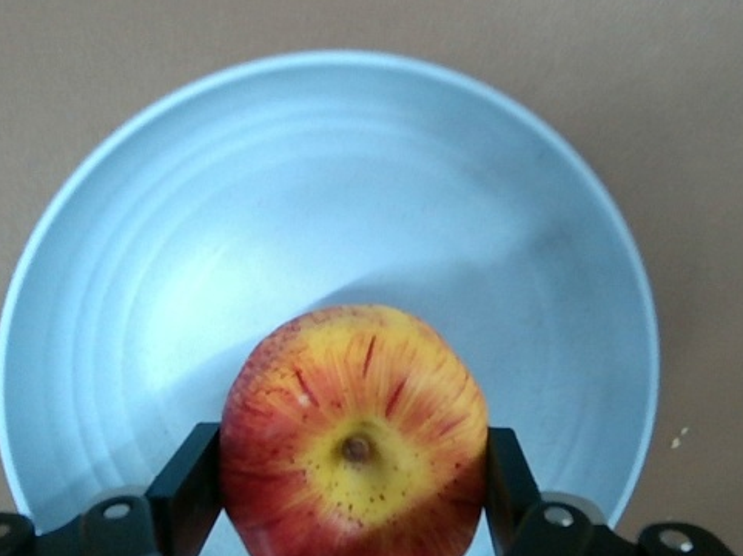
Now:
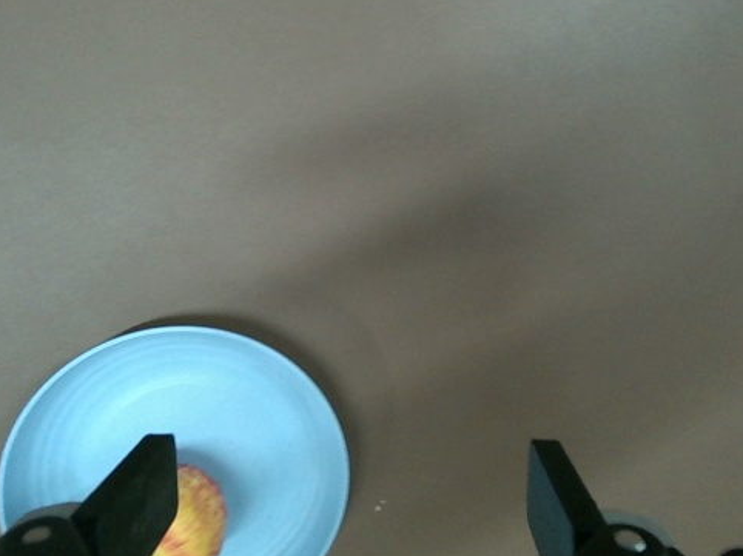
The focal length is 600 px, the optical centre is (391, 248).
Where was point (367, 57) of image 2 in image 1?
out of view
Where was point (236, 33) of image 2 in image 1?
out of view
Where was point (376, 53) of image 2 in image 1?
out of view
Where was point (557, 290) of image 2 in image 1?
out of view
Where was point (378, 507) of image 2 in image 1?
[678, 438]
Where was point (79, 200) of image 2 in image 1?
out of view
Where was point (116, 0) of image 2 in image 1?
out of view
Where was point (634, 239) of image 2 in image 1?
out of view
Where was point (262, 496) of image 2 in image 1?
hidden
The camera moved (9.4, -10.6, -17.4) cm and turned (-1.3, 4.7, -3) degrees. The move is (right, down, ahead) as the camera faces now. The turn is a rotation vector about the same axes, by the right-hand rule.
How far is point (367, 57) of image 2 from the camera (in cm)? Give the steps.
Match in image 1: out of view, so can't triangulate
Depth by eye ~ 37.1 cm
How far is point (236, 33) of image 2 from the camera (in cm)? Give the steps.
Match in image 1: out of view, so can't triangulate
Depth by eye ~ 35.5 cm
